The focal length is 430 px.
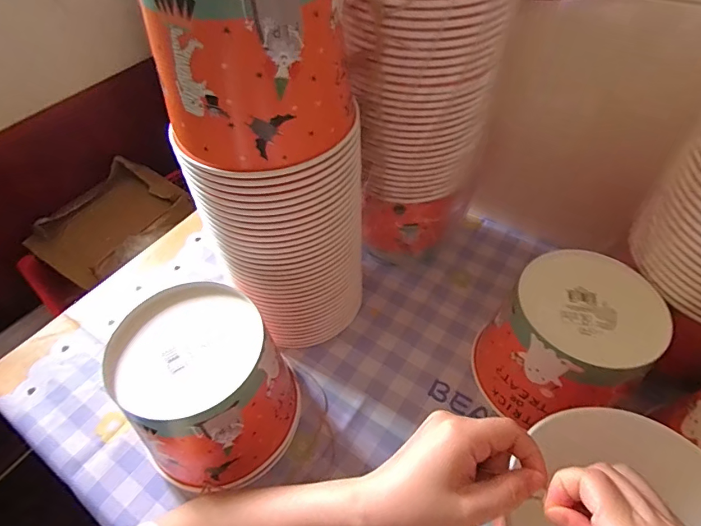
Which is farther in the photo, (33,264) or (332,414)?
(33,264)

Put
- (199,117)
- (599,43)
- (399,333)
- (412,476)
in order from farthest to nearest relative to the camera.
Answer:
(599,43) → (399,333) → (199,117) → (412,476)

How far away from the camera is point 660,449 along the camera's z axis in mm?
311

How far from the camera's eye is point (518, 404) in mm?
438

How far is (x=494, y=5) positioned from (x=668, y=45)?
73.1cm

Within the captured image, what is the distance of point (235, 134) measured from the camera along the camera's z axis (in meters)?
0.312

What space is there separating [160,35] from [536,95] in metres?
0.890

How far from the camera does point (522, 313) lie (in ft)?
1.298

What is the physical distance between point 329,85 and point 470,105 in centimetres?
16.8

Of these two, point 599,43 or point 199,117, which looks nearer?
point 199,117

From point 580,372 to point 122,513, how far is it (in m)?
0.446

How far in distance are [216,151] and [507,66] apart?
2.713 feet

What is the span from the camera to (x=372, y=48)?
0.373m

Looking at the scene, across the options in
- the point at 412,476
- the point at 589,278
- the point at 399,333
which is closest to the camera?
the point at 412,476

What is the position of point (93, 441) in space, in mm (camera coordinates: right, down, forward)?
(-273, 190, 457)

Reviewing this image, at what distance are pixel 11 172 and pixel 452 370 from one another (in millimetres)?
877

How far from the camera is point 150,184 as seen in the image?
1055mm

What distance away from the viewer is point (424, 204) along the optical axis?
514 mm

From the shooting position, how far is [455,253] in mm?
616

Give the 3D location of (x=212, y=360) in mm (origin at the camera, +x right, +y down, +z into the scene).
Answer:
(-114, 80, 355)

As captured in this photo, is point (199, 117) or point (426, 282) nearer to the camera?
point (199, 117)

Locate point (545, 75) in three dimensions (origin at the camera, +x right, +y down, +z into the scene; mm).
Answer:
(424, -407, 935)

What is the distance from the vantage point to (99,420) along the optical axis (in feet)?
1.546
